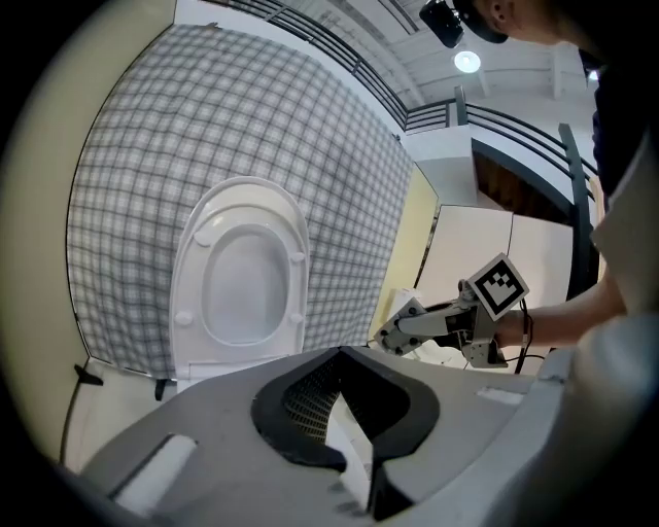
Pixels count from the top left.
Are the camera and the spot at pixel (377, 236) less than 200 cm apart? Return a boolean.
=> True
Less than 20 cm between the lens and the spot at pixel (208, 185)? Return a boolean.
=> False
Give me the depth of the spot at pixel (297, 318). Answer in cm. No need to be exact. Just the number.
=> 45
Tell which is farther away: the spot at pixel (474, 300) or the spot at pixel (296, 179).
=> spot at pixel (296, 179)
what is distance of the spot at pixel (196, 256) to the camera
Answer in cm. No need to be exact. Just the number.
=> 28
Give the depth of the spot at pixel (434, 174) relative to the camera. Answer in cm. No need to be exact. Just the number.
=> 199
